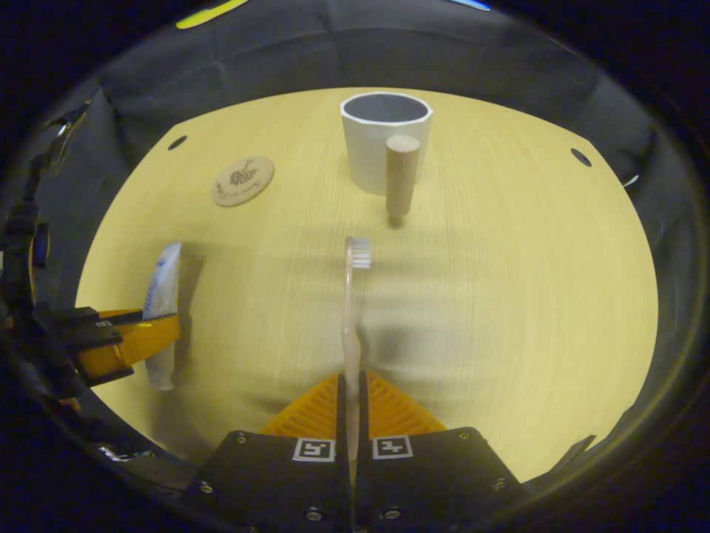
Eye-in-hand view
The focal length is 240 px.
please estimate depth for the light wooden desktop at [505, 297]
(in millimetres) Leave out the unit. 186
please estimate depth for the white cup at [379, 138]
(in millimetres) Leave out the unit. 159
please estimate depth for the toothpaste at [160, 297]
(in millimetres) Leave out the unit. 158
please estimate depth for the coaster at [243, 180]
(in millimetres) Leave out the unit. 263
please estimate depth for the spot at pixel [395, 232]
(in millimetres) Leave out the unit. 220
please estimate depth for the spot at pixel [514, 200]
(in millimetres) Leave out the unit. 224
